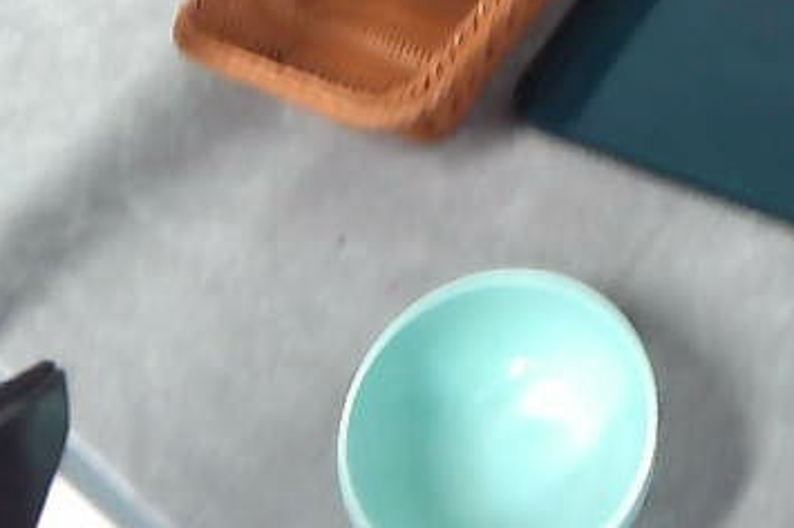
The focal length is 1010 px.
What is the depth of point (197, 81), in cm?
62.4
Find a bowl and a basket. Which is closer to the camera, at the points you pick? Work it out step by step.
Bowl: pixel (497, 437), depth ≈ 41.1 cm
Basket: pixel (388, 39), depth ≈ 56.8 cm
Compare the depths: 41.1 < 56.8
Closer to the camera: bowl
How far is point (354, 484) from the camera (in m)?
0.366
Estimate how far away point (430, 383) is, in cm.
41.0
